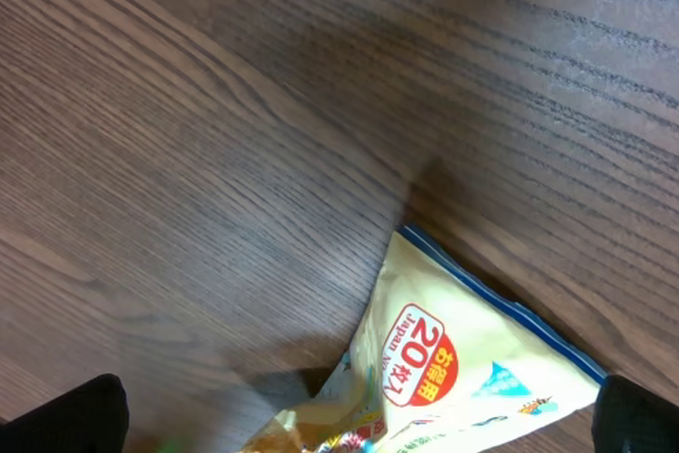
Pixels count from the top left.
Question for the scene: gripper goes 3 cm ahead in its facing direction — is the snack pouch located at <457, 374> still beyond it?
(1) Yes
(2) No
1
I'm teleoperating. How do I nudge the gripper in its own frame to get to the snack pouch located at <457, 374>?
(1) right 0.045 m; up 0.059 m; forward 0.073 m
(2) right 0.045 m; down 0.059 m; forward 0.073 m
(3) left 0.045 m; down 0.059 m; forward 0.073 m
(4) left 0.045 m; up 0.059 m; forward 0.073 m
2
